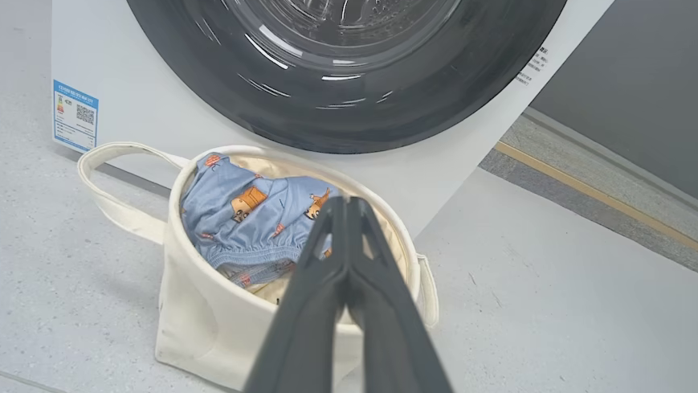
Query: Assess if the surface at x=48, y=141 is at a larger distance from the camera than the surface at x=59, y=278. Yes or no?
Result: yes
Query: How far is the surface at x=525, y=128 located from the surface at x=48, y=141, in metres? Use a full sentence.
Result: The surface at x=525, y=128 and the surface at x=48, y=141 sit about 1.435 metres from each other.
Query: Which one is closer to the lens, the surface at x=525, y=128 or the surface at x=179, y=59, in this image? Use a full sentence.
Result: Between the surface at x=525, y=128 and the surface at x=179, y=59, the one that comes first in depth is the surface at x=179, y=59.
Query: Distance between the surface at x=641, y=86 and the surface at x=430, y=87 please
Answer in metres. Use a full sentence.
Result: distance from the surface at x=641, y=86 to the surface at x=430, y=87 is roughly 1.500 metres
